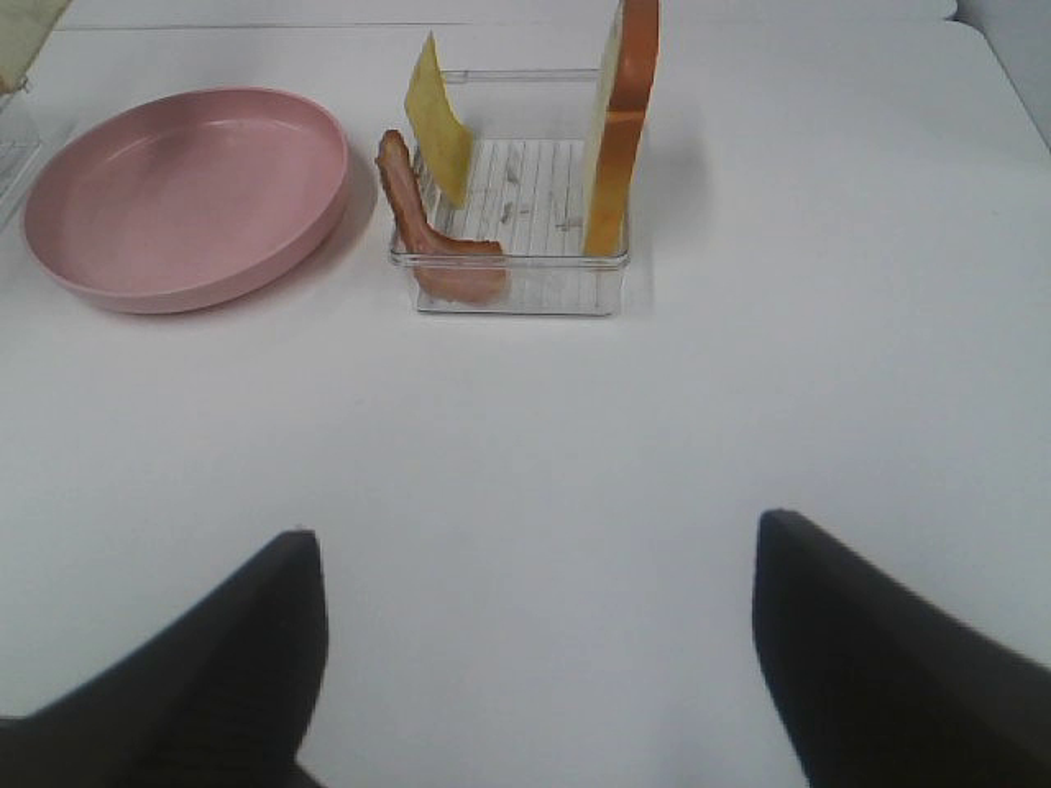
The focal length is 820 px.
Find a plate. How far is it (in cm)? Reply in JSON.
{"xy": [181, 197], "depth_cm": 55.4}
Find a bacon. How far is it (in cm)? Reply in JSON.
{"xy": [419, 224], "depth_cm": 46.2}
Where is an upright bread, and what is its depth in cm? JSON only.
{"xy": [624, 123], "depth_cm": 42.2}
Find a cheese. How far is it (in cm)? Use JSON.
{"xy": [436, 114], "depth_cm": 52.2}
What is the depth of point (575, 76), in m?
0.548
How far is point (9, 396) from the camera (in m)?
0.459
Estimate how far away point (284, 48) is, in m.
0.683
